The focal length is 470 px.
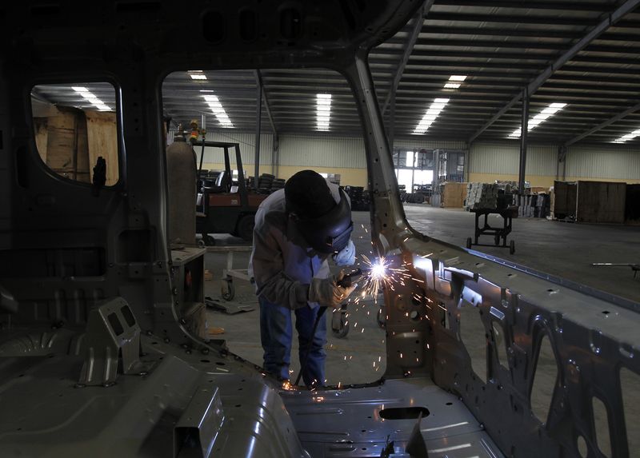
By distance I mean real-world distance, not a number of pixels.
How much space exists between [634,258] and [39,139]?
984 cm

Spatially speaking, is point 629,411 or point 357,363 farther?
point 357,363

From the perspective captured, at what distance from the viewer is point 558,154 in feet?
92.0

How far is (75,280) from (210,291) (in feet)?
13.7

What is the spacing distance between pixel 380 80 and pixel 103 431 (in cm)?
1709

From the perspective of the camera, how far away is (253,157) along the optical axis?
26969 mm

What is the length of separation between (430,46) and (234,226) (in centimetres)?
881

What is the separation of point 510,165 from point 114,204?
28813 mm

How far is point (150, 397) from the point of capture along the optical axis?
130 cm

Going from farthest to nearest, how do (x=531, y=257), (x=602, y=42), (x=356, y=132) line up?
(x=356, y=132) → (x=602, y=42) → (x=531, y=257)

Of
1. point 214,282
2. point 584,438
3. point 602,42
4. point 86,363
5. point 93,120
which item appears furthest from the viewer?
point 602,42

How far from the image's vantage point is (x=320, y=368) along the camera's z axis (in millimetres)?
2918

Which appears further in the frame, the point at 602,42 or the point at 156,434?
the point at 602,42

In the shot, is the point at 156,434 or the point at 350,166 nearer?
the point at 156,434

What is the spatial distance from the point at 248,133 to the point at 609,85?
16952mm

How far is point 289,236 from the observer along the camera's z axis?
251cm

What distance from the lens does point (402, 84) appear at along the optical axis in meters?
17.7

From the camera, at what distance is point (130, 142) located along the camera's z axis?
7.40 ft

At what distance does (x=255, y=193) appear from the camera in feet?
37.8

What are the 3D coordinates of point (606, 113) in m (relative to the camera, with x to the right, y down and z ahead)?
(12.93, -5.25, 21.23)

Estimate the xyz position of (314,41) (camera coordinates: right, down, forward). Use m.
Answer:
(-0.02, -0.89, 2.23)

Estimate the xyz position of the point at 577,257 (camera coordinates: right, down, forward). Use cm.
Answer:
(486, 54, 888)

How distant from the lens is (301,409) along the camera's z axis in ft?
6.96
